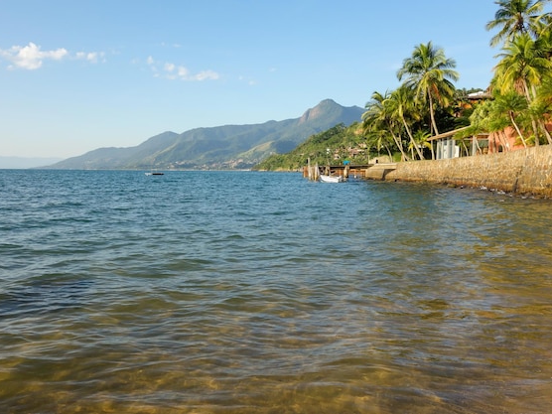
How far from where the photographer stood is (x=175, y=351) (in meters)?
4.36

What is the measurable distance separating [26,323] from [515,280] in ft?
24.3

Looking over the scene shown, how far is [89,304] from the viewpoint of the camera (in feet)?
19.9

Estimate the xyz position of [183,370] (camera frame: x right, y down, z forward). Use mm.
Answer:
(-881, 1554, 3927)

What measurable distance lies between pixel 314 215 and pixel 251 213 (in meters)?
3.14

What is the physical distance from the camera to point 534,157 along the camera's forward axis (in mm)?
24768

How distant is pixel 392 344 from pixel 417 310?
51.1 inches

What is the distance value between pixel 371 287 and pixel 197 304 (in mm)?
2803

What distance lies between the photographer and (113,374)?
12.7 ft

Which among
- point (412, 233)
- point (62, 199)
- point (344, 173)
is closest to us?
point (412, 233)

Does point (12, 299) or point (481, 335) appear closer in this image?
point (481, 335)

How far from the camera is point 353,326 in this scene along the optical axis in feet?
16.5

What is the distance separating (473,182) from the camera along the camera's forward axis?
34.6 m

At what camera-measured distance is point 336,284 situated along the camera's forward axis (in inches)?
274

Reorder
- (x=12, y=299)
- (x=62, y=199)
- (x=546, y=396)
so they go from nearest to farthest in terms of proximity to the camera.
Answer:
(x=546, y=396)
(x=12, y=299)
(x=62, y=199)

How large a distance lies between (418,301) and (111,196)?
3066cm

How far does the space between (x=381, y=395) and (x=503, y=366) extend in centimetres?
135

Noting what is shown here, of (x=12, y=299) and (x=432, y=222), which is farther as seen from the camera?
(x=432, y=222)

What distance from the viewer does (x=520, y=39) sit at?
30.9m

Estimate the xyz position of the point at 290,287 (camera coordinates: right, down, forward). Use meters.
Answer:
(0.24, 1.32, 6.83)

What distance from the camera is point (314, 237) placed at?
39.8 ft

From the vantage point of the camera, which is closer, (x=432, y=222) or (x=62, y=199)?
(x=432, y=222)

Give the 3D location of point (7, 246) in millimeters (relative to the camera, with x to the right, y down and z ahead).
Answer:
(-7042, 1042, 10824)
